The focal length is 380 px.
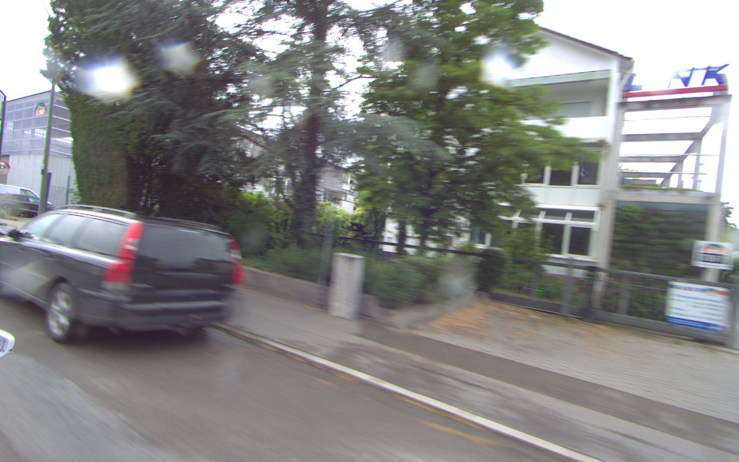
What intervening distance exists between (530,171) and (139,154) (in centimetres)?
1051

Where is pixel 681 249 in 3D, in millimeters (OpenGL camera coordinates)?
(8722, -210, -10694)

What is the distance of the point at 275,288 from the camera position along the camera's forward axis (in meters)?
7.94

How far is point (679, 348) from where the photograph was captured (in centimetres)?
813

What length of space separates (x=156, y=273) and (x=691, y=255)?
13.0m

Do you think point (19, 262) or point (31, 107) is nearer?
point (19, 262)

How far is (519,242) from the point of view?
14.3 meters

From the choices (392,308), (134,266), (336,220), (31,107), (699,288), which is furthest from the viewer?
(31,107)

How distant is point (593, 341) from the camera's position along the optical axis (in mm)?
7704

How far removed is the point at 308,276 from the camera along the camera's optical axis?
25.8 ft

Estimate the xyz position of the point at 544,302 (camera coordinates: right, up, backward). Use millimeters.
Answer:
(4938, -1663, -10816)

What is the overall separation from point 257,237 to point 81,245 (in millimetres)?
6891

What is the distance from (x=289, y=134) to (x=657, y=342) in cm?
906

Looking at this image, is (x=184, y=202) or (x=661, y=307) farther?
(x=184, y=202)

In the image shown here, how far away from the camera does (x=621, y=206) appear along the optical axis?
1151 centimetres

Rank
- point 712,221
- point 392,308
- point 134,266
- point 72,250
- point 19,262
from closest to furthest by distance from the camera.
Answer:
point 134,266 → point 72,250 → point 19,262 → point 392,308 → point 712,221

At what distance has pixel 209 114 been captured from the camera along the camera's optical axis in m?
5.37

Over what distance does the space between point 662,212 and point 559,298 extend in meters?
3.71

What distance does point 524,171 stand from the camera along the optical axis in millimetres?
8938

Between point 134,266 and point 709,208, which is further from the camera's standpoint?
point 709,208

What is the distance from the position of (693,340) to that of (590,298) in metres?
2.35

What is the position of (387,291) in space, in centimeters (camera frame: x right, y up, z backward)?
(28, -83, -650)

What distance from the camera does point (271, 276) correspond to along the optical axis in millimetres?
8016
